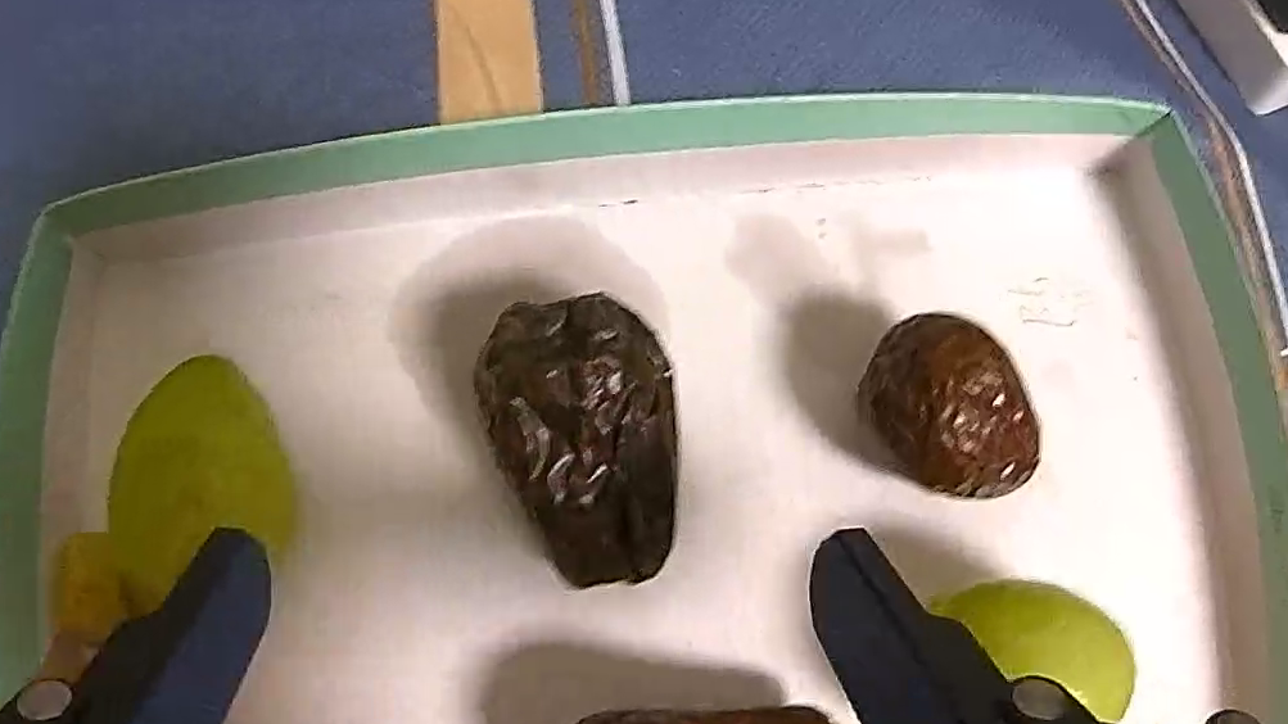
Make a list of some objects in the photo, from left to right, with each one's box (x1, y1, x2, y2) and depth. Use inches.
- green fruit: [108, 356, 297, 612]; 5.3 in
- dark brown dried fruit: [474, 293, 678, 587]; 5.5 in
- dark brown dried fruit: [859, 313, 1040, 498]; 5.3 in
- green fruit: [928, 580, 1135, 723]; 4.4 in

